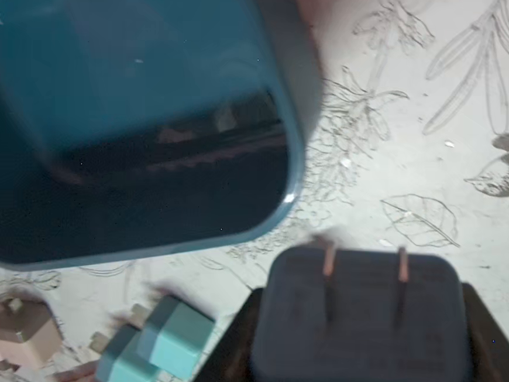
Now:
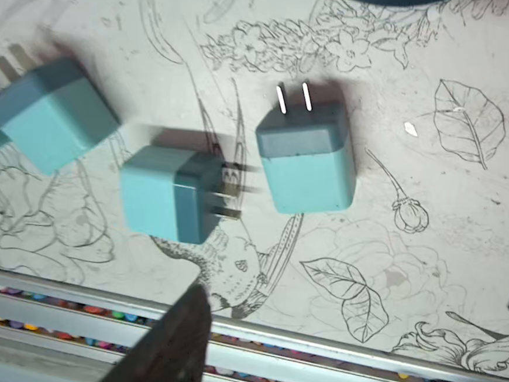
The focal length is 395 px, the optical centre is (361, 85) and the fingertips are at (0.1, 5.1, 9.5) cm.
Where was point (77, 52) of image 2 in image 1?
[169, 289]
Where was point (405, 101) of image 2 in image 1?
[368, 226]
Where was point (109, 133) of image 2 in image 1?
[210, 332]
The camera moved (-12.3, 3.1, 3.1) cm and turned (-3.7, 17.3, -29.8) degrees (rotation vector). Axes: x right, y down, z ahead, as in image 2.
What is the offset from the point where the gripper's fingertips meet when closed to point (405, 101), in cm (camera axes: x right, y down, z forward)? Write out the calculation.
Match in image 1: (368, 226)
Lens distortion: small
With the camera's turn undone = (368, 226) rotated by (3.7, -17.3, 29.8) degrees = (183, 160)
Parallax in x = 183 - 405 = -222 px
Pixels from centre = 183 - 361 = -178 px
Depth = (focal length × move right - pixels from centre × move ahead) / parallax = (395 × (-12.3) - (-178) × 3.1) / (-222) = (-4858.5 - (-551.8)) / (-222) = -4306.7 / (-222) = 19.4 cm
Right of the camera = (x - centre x) × depth / focal length = (405 - 361) × 19.4 / 395 = 2.2 cm
Down from the camera = (y - centre y) × depth / focal length = (101 - 85) × 19.4 / 395 = 0.8 cm
From the fingertips = (right, down, depth) - fingertips = (2.2, 0.8, 19.4) - (0.1, 5.1, 9.5) = (2.1, -4.3, 9.9) cm
Between the fingers? no
